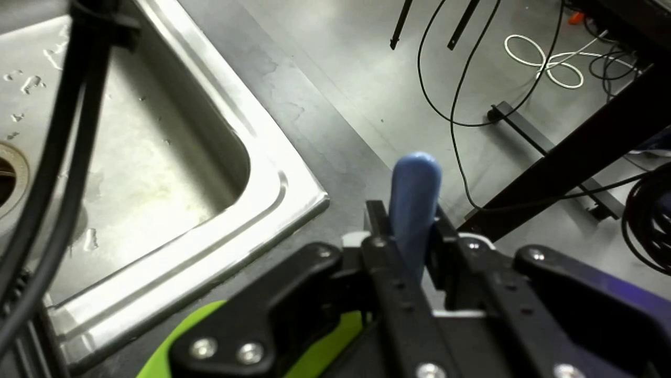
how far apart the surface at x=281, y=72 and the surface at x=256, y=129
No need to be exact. Just about 7 cm.
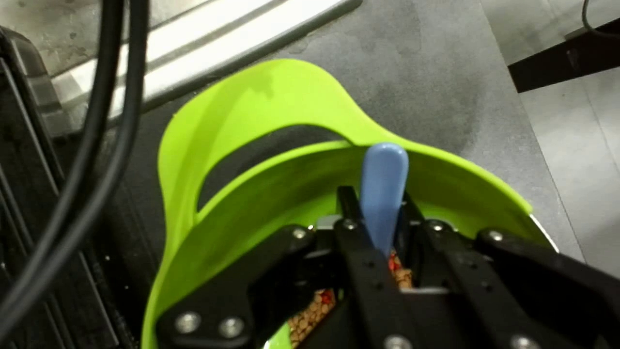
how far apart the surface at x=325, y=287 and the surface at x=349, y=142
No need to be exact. Just about 6 cm.
